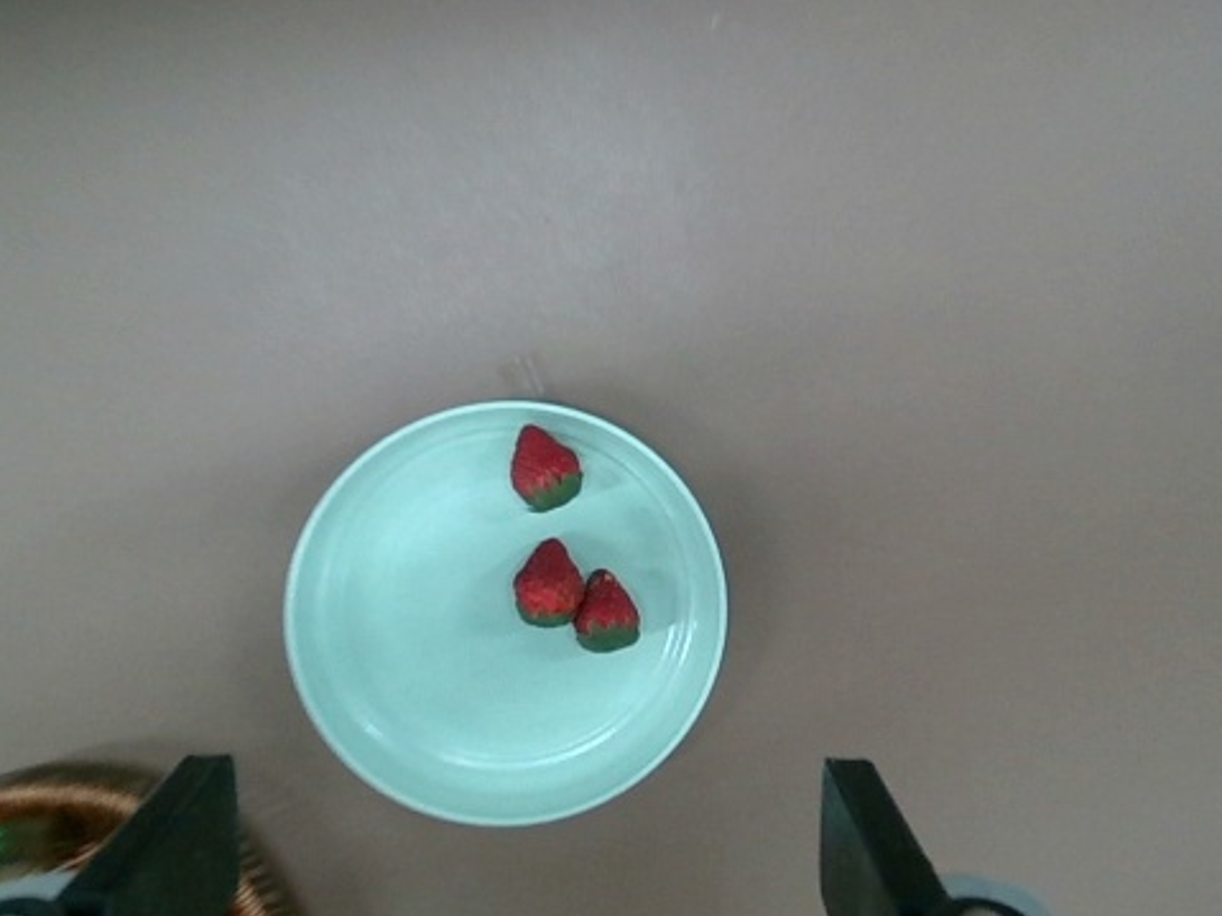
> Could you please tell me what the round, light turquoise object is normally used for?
It is a plate, which is normally used for serving or holding food.
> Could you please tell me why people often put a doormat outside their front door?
People use a doormat so that they can wipe dirt and moisture off their shoes before going inside.
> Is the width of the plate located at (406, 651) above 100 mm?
Yes
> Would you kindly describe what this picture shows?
A light turquoise plate holding three strawberries sits on a plain greyish surface, with a coppery-brown round object partly visible at the lower left and dark gripper fingers at the bottom edge.
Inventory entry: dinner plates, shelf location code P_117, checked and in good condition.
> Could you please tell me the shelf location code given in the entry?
The code is P_117.
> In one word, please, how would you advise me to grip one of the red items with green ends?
Gently
